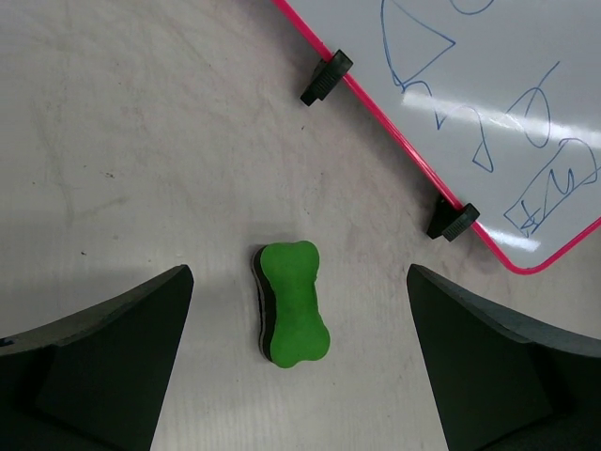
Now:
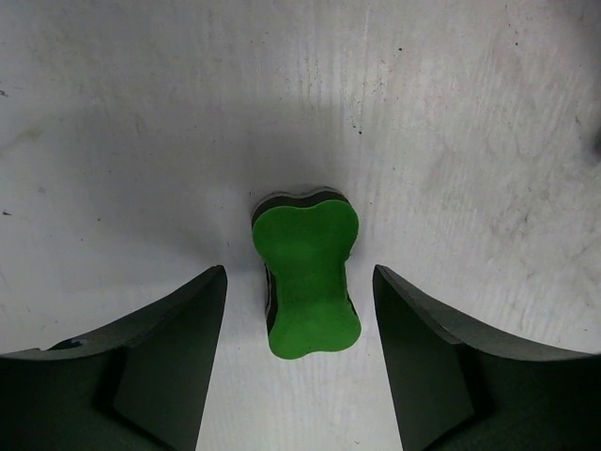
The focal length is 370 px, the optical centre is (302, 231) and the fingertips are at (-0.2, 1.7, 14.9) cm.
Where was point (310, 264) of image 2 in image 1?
[295, 282]
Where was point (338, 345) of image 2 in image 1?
[317, 354]
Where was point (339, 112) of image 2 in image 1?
[296, 201]
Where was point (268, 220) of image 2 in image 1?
[269, 250]
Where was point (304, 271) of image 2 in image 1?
[292, 287]
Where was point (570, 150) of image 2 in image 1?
[411, 229]
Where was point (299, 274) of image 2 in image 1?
[289, 289]
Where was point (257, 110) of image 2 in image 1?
[254, 197]
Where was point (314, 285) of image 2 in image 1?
[298, 298]
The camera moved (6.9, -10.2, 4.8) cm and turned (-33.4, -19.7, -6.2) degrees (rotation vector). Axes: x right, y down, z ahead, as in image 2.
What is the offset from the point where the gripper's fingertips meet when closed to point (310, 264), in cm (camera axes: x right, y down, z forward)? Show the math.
Same point in image 1: (295, 282)
Lens distortion: small
Corrected for the turn = (295, 282) rotated by (33.4, 19.7, 6.2) degrees = (444, 55)
Shift in y = 55 - 264 = -209 px
Pixels from centre = 55 - 231 = -176 px
Depth = (focal length · move down - pixels from centre · move ahead) / shift = (370 · (-10.2) - (-176) · 4.8) / (-209) = (-3774 - (-844.8)) / (-209) = -2929.2 / (-209) = 14.0 cm
Right of the camera = (x - centre x) · depth / focal length = (310 - 302) · 14.0 / 370 = 0.3 cm
Down from the camera = (y - centre y) · depth / focal length = (264 - 231) · 14.0 / 370 = 1.2 cm
Offset = (right, down, depth) - fingertips = (0.3, 1.2, 14.0) - (-0.2, 1.7, 14.9) = (0.5, -0.5, -0.9) cm
Would closing now pinch that exact spot? maybe
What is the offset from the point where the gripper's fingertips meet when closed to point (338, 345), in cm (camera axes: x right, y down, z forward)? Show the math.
Same point in image 1: (317, 354)
Lens distortion: small
Corrected for the turn = (317, 354) rotated by (33.4, 19.7, 6.2) degrees = (451, 139)
Shift in y = 139 - 345 = -206 px
Pixels from centre = 139 - 231 = -92 px
Depth = (focal length · move down - pixels from centre · move ahead) / shift = (370 · (-10.2) - (-92) · 4.8) / (-206) = (-3774 - (-441.6)) / (-206) = -3332.4 / (-206) = 16.2 cm
Right of the camera = (x - centre x) · depth / focal length = (338 - 302) · 16.2 / 370 = 1.6 cm
Down from the camera = (y - centre y) · depth / focal length = (345 - 231) · 16.2 / 370 = 5.0 cm
Offset = (right, down, depth) - fingertips = (1.6, 5.0, 16.2) - (-0.2, 1.7, 14.9) = (1.8, 3.3, 1.3) cm
Would closing now pinch that exact spot? no
